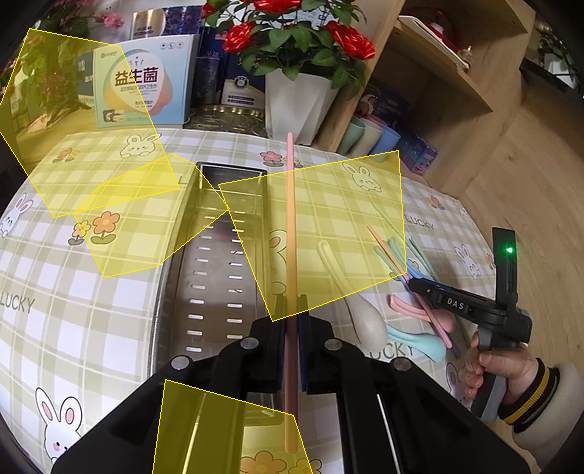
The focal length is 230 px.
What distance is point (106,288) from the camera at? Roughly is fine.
7 inches
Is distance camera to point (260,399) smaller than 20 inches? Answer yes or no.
yes
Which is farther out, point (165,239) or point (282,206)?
point (282,206)
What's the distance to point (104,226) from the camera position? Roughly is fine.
8 inches
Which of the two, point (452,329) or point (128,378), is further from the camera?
point (452,329)
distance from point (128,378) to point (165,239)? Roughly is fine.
6 inches
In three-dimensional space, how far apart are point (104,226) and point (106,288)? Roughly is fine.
4 inches
